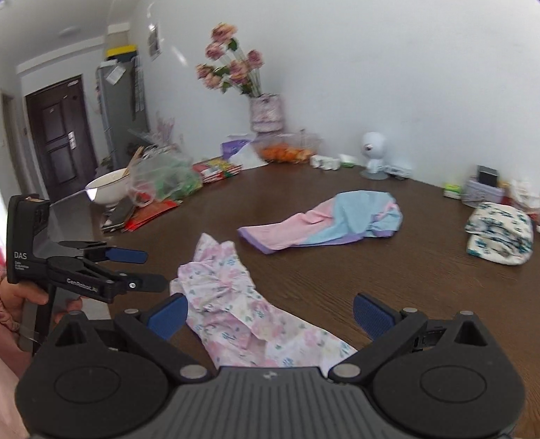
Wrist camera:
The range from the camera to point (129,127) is 2.747 meters.
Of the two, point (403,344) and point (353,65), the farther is point (353,65).
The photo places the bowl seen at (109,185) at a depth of 0.667 meters.
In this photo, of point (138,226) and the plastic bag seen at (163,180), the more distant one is the plastic bag seen at (163,180).
